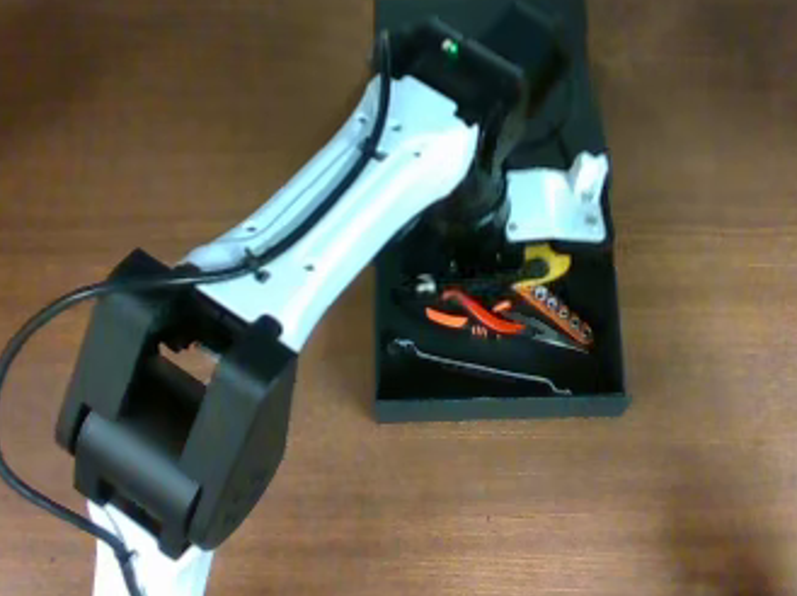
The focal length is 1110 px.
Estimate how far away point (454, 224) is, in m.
0.72
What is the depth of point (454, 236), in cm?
73.9
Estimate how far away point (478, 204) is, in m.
0.71
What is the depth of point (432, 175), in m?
0.58
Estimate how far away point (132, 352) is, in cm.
48.6
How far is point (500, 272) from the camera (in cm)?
74.4
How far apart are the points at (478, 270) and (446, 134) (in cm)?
19.2
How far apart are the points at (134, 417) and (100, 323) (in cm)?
5.1
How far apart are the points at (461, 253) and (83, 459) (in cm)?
31.1
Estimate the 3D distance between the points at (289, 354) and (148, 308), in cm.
6.4
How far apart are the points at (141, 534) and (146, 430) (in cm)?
6.7
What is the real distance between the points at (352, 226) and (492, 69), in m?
0.14
